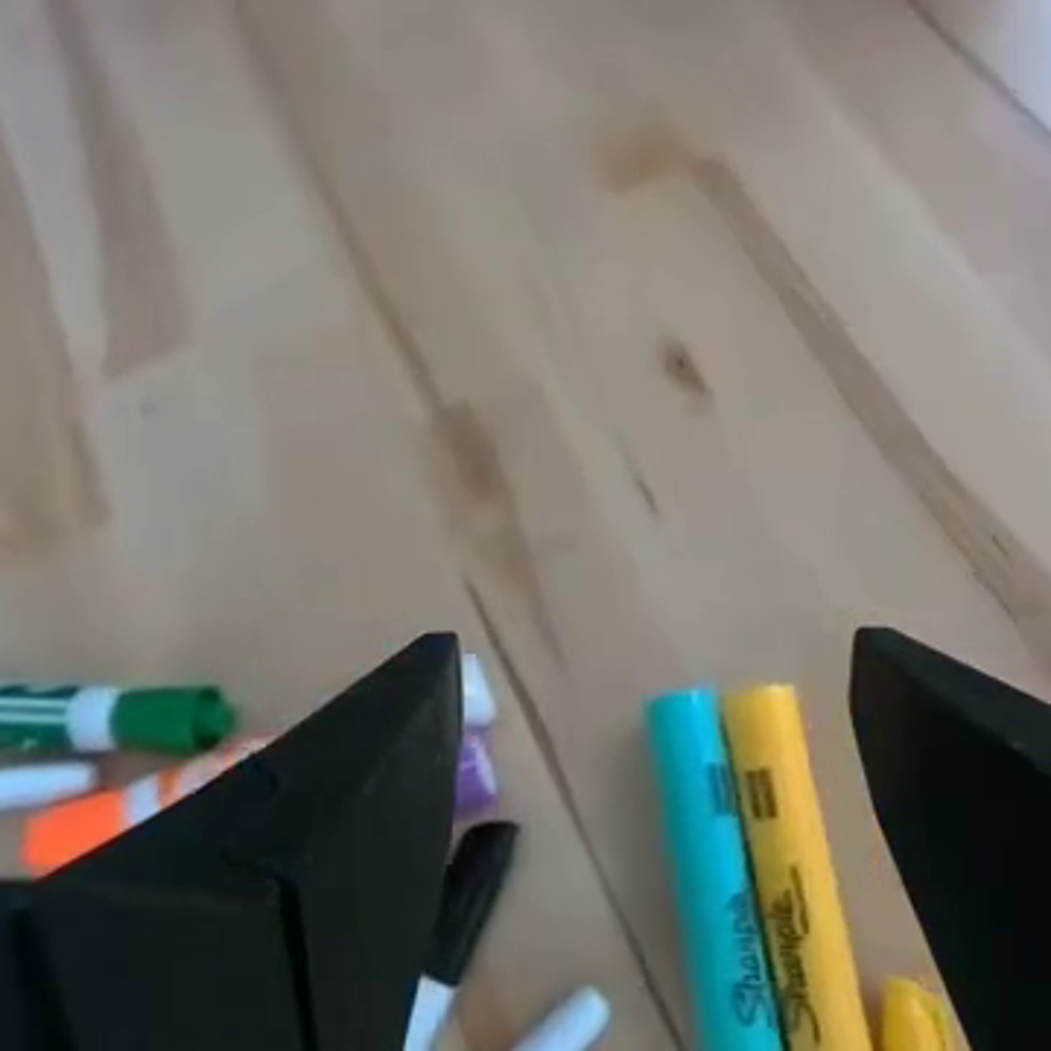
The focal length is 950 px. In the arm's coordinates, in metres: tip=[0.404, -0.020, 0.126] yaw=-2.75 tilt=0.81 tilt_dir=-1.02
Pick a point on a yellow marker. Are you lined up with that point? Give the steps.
Yellow marker: pixel (789, 856)
Where the gripper would land, going straight down: (719, 816)
Error right in the image ~ 0.015 m
Error up in the image ~ -0.008 m
Image right, in the arm's axes = (cos(yaw), sin(yaw)) = (cos(-2.75), sin(-2.75)) = (-0.924, -0.382)
Image up, in the arm's axes = (-sin(yaw), cos(yaw)) = (0.382, -0.924)
Move = error right * image right + error up * image up = 0.015 * (-0.924, -0.382) + (-0.008) * (0.382, -0.924) = (-0.017, 0.002) m
Goal = tip + move = (0.404, -0.020) + (-0.017, 0.002) = (0.387, -0.018) m
Distance to move = sqrt((-0.017)**2 + 0.002**2) = 0.017 m
Lined up (within 0.02 m)? 0.017 < 0.02, so yes
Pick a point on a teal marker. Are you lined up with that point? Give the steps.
Teal marker: pixel (719, 918)
Where the gripper would land, going straight down: (719, 816)
Error right in the image ~ -0.001 m
Error up in the image ~ -0.021 m
Image right, in the arm's axes = (cos(yaw), sin(yaw)) = (cos(-2.75), sin(-2.75)) = (-0.924, -0.382)
Image up, in the arm's axes = (-sin(yaw), cos(yaw)) = (0.382, -0.924)
Move = error right * image right + error up * image up = -0.001 * (-0.924, -0.382) + (-0.021) * (0.382, -0.924) = (-0.007, 0.020) m
Goal = tip + move = (0.404, -0.020) + (-0.007, 0.020) = (0.397, 0.000) m
Distance to move = sqrt((-0.007)**2 + 0.020**2) = 0.021 m
Lined up (within 0.02 m)? 0.021 >= 0.02, so no
